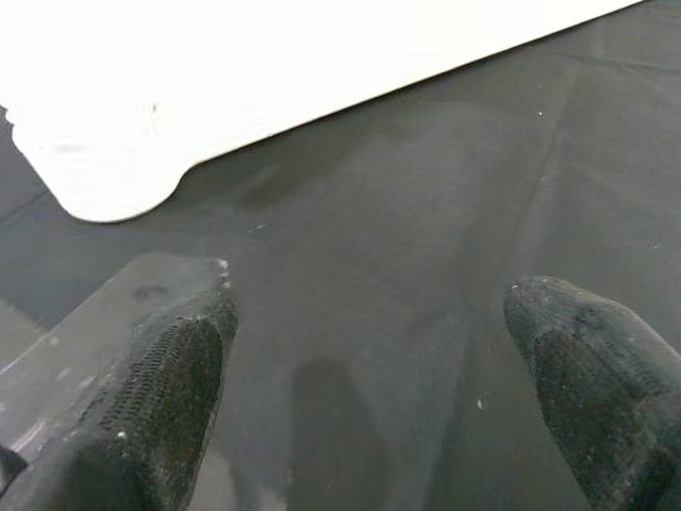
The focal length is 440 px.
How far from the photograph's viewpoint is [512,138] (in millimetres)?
242

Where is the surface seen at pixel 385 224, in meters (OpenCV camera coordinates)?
(0.019, -0.014, 0.202)

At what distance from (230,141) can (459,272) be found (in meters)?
0.14

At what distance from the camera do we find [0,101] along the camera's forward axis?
16.7cm

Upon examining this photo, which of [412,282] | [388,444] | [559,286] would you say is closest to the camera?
[559,286]

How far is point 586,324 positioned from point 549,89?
24.8 centimetres

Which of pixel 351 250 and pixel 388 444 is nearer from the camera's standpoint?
pixel 388 444

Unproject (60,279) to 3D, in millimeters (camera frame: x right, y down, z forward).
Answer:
(-120, 11, 182)

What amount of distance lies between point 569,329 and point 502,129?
7.77 inches

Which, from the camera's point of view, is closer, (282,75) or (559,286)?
(559,286)

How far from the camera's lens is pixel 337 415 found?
14.5 centimetres

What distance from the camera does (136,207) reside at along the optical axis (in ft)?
0.68

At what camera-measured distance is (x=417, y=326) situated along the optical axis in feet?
0.55

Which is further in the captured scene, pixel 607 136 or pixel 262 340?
pixel 607 136

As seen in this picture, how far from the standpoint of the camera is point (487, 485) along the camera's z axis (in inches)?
5.11

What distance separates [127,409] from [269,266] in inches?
5.00

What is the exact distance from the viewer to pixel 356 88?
0.861ft

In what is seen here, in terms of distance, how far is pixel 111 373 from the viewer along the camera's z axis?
2.63 inches

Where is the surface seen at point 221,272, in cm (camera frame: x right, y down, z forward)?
(-5.2, 0.7, 18.5)

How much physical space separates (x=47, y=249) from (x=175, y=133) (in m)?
0.08

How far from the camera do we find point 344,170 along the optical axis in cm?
22.7

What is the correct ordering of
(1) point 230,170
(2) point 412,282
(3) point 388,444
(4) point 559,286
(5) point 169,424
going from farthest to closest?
1. (1) point 230,170
2. (2) point 412,282
3. (3) point 388,444
4. (4) point 559,286
5. (5) point 169,424

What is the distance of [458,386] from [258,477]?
0.07m
